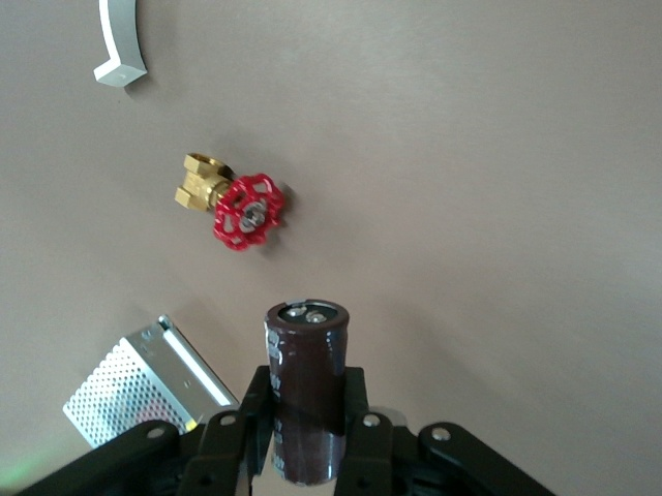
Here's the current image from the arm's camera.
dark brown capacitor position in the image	(307, 357)
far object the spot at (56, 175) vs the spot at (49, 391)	The spot at (49, 391).
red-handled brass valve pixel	(243, 210)
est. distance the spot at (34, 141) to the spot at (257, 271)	0.23 m.
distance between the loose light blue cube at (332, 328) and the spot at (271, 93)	No loose light blue cube in view.
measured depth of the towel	Not in view.
